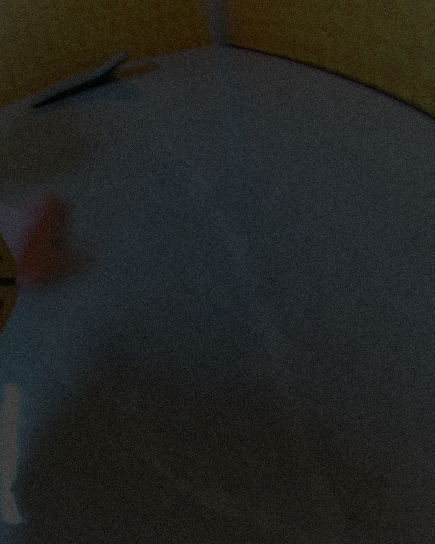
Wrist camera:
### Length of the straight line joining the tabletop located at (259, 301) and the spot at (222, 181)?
3.2 inches

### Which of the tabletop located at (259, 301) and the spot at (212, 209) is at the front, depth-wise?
the tabletop located at (259, 301)

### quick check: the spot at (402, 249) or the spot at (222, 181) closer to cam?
the spot at (402, 249)

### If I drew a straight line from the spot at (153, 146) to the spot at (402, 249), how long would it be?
6.6 inches

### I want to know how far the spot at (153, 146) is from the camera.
8.4 inches

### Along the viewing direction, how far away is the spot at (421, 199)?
5.7 inches

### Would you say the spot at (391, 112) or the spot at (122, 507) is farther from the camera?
the spot at (391, 112)

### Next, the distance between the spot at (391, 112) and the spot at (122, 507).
12.5 inches

